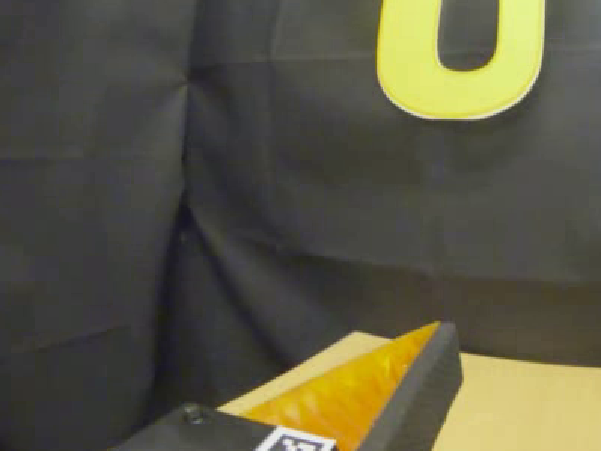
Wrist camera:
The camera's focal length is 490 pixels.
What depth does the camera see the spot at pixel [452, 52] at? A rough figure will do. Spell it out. seventy-six centimetres
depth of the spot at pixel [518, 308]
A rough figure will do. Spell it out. seventy-seven centimetres
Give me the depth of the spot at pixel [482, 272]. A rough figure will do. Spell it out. eighty centimetres
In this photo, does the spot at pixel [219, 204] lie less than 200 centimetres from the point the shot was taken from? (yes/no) yes
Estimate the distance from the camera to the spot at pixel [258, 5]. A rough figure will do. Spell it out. one hundred three centimetres
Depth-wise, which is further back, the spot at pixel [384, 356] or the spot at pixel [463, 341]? the spot at pixel [463, 341]
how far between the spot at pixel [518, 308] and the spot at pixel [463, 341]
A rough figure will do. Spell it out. fourteen centimetres
